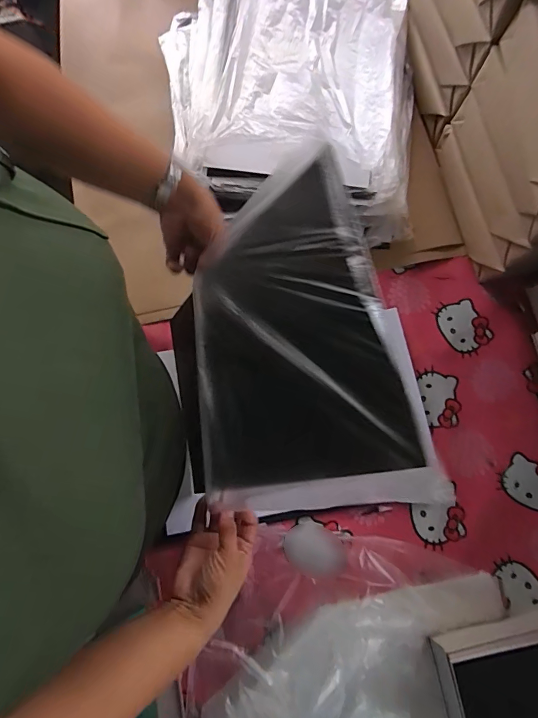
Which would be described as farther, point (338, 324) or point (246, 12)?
point (246, 12)

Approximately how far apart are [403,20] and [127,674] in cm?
95.9

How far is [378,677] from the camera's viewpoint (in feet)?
1.642

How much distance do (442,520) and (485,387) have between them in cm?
19.9

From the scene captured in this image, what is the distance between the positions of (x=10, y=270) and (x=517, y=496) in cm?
64.2

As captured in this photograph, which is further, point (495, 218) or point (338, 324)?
point (495, 218)

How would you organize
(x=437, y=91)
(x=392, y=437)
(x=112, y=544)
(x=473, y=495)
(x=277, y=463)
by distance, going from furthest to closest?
1. (x=437, y=91)
2. (x=473, y=495)
3. (x=277, y=463)
4. (x=392, y=437)
5. (x=112, y=544)

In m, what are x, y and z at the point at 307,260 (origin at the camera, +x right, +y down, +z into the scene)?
(0.032, -0.083, 0.341)

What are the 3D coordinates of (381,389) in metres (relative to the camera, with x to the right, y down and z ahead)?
(0.080, 0.021, 0.294)

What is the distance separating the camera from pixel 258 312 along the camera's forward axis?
1.298 feet

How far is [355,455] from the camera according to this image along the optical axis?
1.016 ft

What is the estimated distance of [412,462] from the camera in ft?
0.905

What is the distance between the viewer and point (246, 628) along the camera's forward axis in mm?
528

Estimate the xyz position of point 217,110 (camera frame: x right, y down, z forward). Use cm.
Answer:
(-8.1, -39.2, 63.2)

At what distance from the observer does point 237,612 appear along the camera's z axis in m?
0.534

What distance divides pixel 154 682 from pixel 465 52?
837 mm

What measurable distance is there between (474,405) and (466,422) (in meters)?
0.028

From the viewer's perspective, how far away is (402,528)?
56.7 centimetres

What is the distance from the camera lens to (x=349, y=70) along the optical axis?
2.137 ft

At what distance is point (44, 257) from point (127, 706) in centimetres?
37.1

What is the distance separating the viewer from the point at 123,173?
0.424 m

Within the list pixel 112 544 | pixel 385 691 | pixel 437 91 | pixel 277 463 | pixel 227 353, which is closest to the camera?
pixel 112 544
